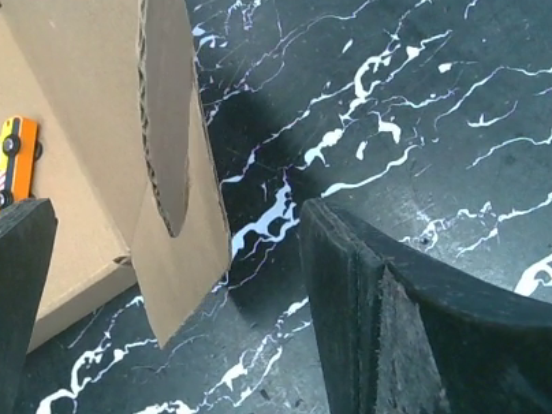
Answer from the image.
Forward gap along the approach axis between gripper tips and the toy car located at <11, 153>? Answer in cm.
16.4 cm

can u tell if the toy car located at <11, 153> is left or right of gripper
left

